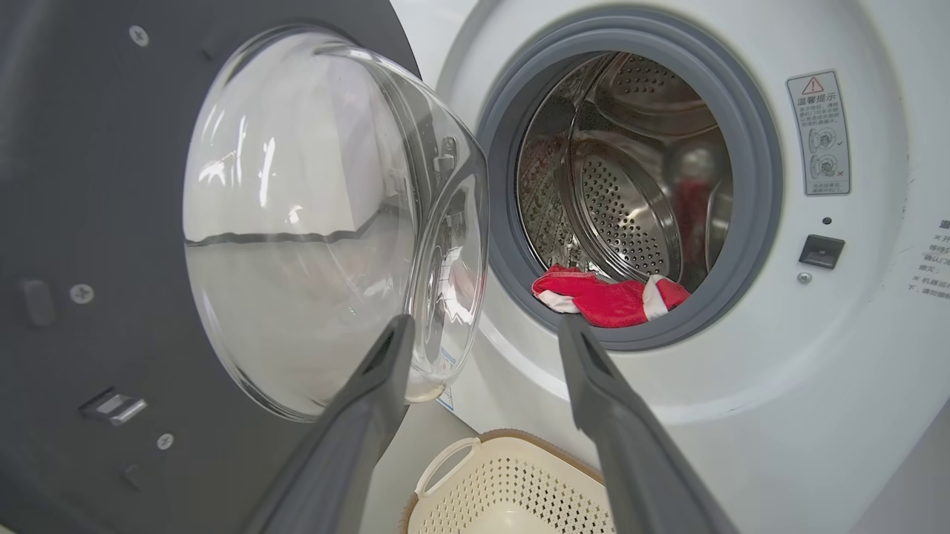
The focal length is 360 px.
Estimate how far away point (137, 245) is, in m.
0.14
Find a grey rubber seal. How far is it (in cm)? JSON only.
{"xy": [644, 32], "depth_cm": 27.8}
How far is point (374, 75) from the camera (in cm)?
23.2
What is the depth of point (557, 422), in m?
0.47
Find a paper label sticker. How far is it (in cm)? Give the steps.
Position in the image: (813, 87)
Edges: (811, 74), (831, 194)
Span in the image = √((831 − 811)² + (194 − 74)²) = 122 px
True span ≈ 7.9 cm
Depth = focal length × true span / span in the image = 360 × 7.9 / 122 = 23.3 cm
